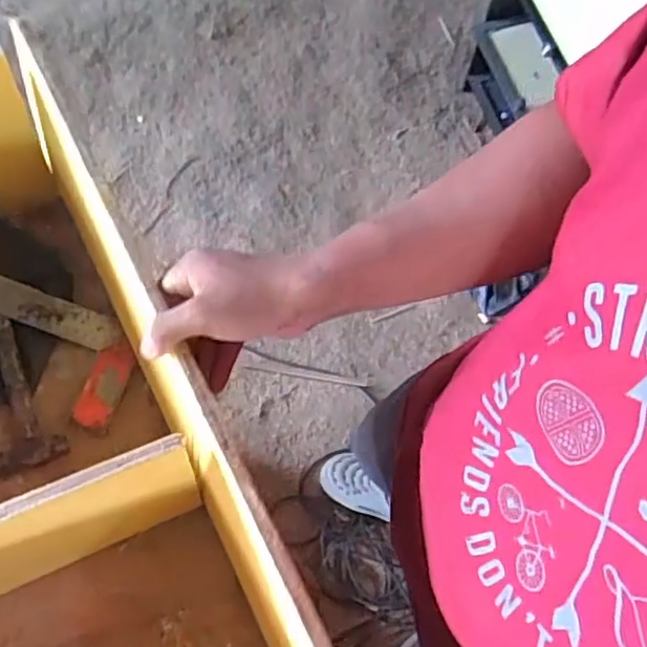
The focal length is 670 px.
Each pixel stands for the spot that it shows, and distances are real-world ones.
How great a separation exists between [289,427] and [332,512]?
230mm

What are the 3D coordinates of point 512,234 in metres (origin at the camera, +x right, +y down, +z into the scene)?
(0.129, -0.058, 0.473)

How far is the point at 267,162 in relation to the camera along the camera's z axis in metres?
1.976

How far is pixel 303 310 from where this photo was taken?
0.486 meters

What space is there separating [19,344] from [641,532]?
620mm

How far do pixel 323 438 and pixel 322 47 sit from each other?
123.3 cm

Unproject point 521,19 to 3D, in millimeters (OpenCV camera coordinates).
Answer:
(508, -769, 1853)

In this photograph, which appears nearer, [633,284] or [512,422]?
[633,284]

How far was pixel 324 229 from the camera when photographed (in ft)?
6.220

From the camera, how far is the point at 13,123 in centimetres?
69.5

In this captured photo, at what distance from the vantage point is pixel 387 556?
1.455 m

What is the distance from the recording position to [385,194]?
1958 millimetres

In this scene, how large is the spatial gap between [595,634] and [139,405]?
0.508 metres

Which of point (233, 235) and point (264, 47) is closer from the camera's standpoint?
point (233, 235)

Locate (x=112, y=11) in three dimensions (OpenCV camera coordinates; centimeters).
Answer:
(-65.1, -94.4, 219.0)

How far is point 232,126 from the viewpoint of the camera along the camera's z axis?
202.9 cm

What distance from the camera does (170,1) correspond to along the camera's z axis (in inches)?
85.78

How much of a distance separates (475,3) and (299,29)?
1.866ft

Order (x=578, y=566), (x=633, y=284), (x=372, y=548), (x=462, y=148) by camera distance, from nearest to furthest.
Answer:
(x=633, y=284) → (x=578, y=566) → (x=372, y=548) → (x=462, y=148)

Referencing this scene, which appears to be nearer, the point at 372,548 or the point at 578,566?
the point at 578,566

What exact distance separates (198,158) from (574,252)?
1754 mm

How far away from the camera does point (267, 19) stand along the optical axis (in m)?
2.175

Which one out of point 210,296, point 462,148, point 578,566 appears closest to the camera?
point 578,566
